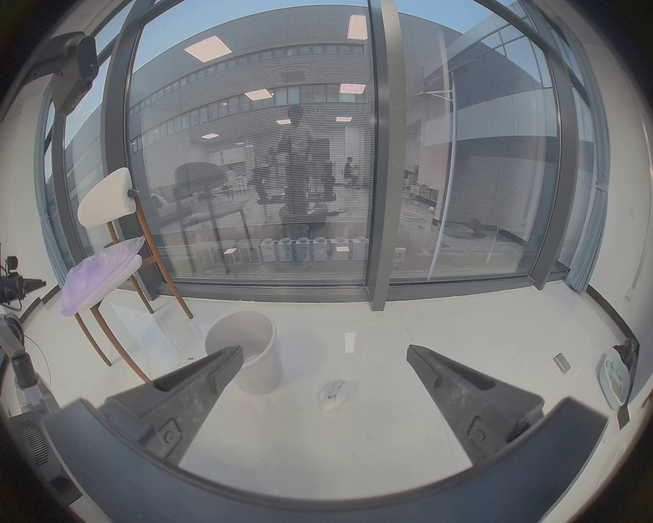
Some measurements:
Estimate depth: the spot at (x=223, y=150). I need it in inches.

Estimated at 26.1 in.

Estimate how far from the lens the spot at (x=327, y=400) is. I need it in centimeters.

Depth: 49.1 cm.

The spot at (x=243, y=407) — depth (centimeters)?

Close to 45.1 cm.

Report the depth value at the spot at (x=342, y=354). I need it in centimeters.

66.1 cm.

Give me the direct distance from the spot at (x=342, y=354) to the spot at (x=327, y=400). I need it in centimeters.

approx 19.9 cm

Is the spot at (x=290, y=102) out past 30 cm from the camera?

Yes.

